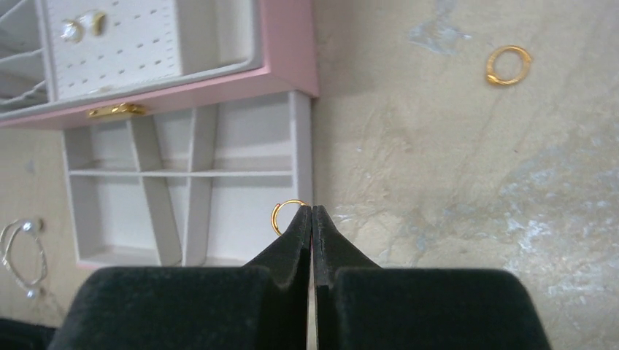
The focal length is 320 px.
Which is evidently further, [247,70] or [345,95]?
[345,95]

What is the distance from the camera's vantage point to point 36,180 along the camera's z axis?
1.110ft

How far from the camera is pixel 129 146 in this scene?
276mm

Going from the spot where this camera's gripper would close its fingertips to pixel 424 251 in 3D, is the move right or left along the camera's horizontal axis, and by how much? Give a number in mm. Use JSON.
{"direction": "right", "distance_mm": 74}

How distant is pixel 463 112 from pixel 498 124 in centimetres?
2.1

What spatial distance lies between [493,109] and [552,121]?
3.1cm

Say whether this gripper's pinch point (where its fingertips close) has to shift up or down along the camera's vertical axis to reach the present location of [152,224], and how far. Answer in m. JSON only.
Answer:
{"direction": "down", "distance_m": 0.020}

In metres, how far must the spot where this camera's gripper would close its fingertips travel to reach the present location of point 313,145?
0.089

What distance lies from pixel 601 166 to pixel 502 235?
0.208 feet

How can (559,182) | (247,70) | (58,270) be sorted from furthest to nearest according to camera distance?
(58,270), (559,182), (247,70)

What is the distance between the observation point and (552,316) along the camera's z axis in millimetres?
188

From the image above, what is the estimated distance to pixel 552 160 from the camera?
0.181 m

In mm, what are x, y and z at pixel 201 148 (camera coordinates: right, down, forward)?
(-83, -23, 233)

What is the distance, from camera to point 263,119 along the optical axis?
0.756ft

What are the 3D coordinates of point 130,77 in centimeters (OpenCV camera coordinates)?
(-10.9, -6.0, 18.4)

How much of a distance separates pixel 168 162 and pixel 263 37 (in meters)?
0.158

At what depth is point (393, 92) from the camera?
0.682ft

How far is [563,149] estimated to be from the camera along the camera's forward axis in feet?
0.587

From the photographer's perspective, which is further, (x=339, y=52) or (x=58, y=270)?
(x=58, y=270)

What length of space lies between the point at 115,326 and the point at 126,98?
19.2 centimetres

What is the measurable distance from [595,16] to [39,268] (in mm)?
529

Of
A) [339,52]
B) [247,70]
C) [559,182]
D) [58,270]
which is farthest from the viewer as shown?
[58,270]

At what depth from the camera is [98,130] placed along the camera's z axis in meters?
0.285

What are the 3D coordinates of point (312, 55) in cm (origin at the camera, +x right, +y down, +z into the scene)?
(-0.2, -8.5, 21.5)

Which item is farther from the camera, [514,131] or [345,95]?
[345,95]

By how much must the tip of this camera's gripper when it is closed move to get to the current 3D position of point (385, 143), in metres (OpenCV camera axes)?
(0.048, -0.040, 0.063)

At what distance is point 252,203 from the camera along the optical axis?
24.2 cm
